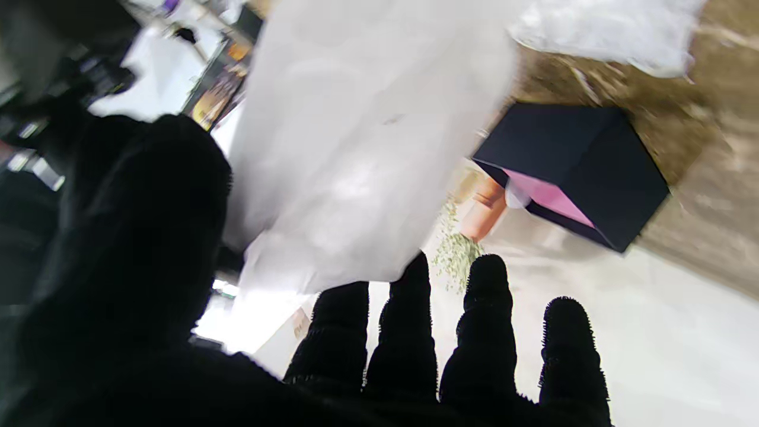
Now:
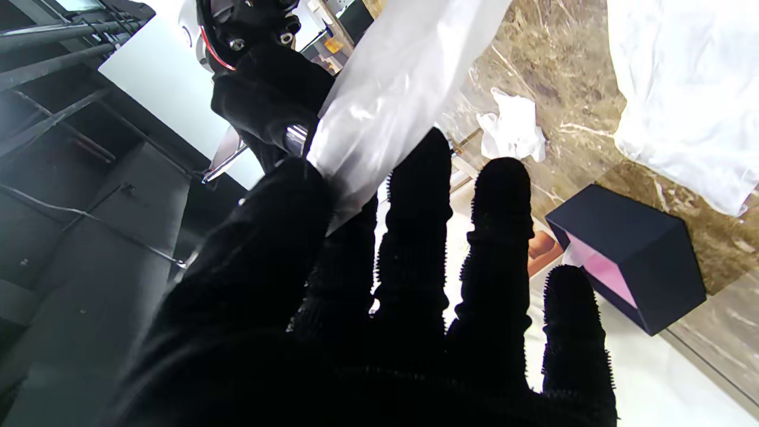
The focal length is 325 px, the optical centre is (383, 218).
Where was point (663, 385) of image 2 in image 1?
[650, 296]
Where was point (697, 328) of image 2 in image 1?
[669, 228]
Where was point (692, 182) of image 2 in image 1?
[614, 50]
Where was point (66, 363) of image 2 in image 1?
out of view
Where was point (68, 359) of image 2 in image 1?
out of view
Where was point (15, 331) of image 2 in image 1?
out of view
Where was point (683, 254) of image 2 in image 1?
[630, 149]
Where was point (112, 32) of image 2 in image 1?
out of view
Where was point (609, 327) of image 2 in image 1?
[582, 253]
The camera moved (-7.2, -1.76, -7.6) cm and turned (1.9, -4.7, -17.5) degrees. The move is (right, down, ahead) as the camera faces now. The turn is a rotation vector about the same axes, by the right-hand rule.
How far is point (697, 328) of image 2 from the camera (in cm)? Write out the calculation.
In image 1: (669, 228)
Lens distortion: small
With the camera's turn undone = (669, 228) rotated by (-1.9, 4.7, 17.5) degrees = (702, 337)
Parallax in y = 337 − 328 = 9 px, too small to triangulate
Depth by eye ≈ 42.7 cm
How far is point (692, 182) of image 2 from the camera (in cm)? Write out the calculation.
In image 1: (614, 50)
Lens distortion: small
With the camera's turn undone = (614, 50) rotated by (-1.9, 4.7, 17.5) degrees = (695, 137)
Parallax in y = 137 − 182 = -45 px
Pixels from centre = 137 − 218 = -81 px
Depth = (focal length × move down − pixels from centre × move ahead) ÷ parallax = (325 × (-1.76) − (-81) × (-7.6)) ÷ (-45) = (-572 − 615.6) ÷ (-45) = -1187.6 ÷ (-45) = 26.4 cm
